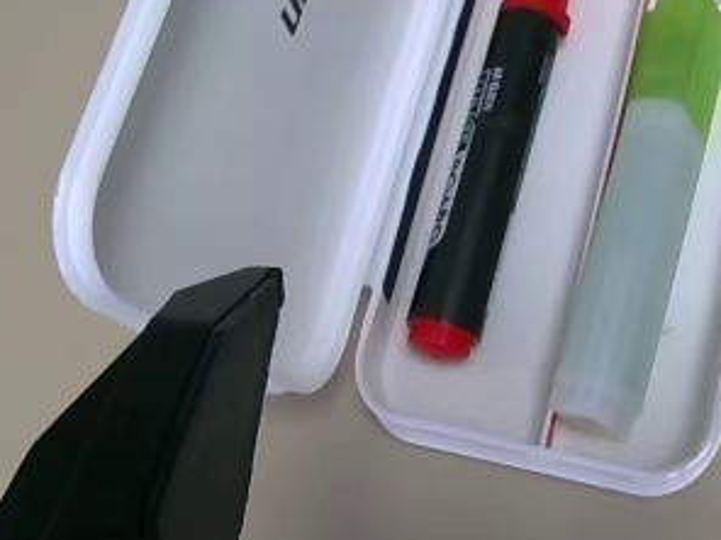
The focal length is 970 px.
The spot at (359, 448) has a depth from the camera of 231 millimetres.
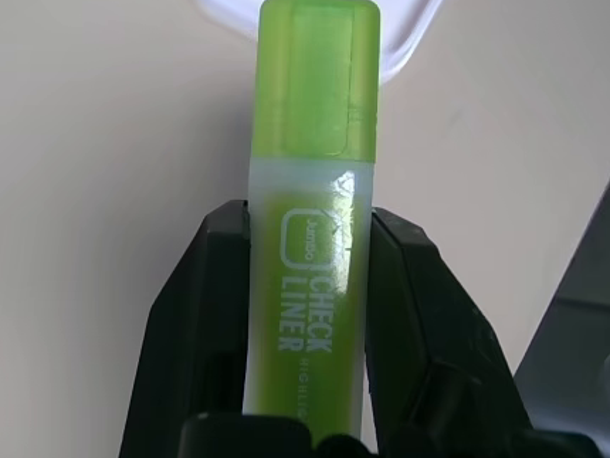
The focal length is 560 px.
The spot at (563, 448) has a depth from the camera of 67 millimetres.
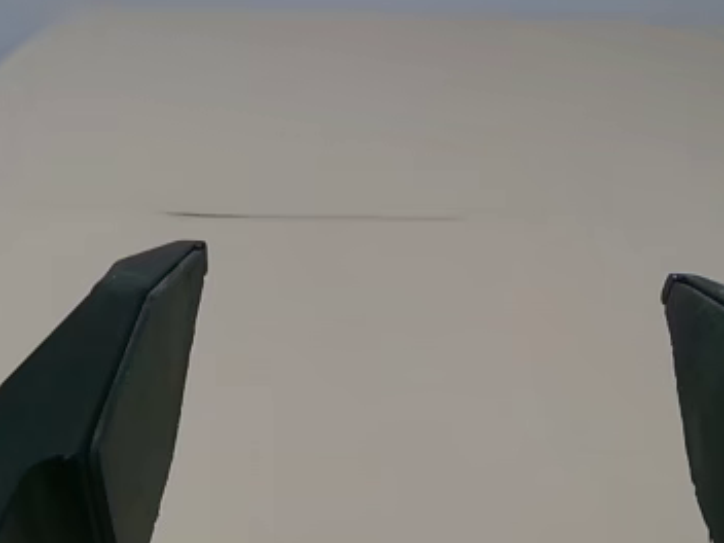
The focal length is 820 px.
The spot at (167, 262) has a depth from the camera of 109 millimetres.
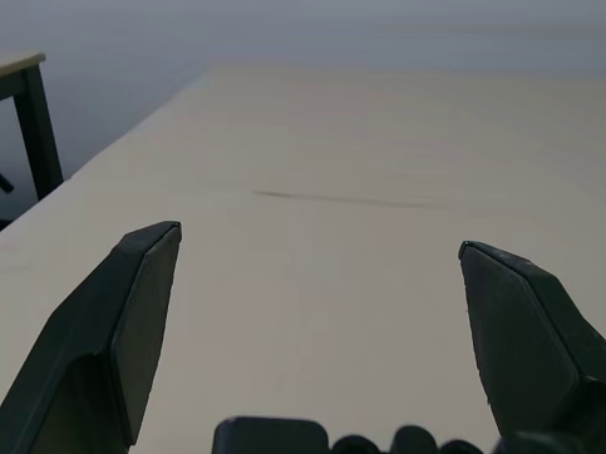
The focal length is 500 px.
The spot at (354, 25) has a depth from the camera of 889 millimetres.
